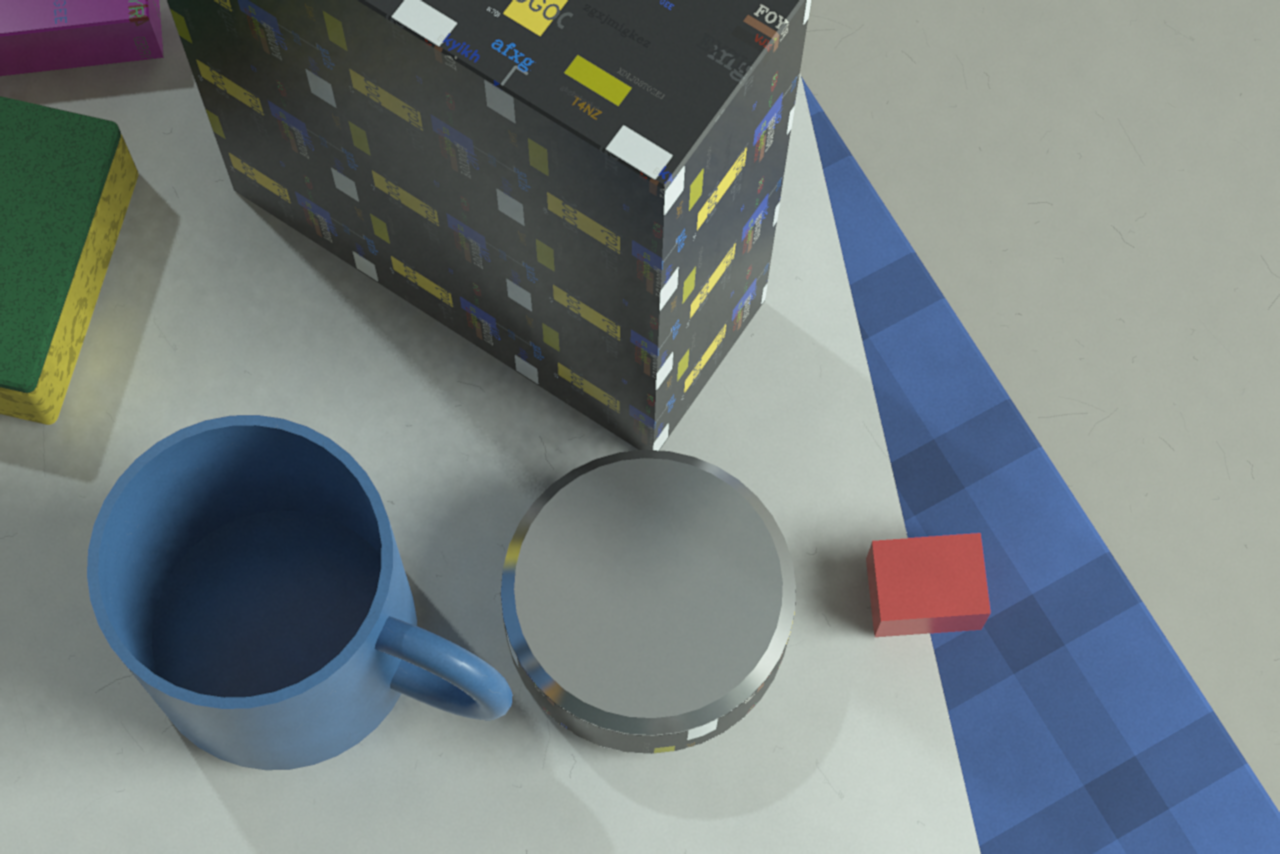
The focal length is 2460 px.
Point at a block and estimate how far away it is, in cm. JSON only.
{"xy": [927, 585], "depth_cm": 72.0}
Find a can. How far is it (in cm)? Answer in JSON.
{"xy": [647, 601], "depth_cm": 70.2}
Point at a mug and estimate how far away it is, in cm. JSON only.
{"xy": [268, 596], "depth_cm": 73.3}
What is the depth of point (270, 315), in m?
0.767
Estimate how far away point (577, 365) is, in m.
0.717
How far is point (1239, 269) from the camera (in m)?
1.667
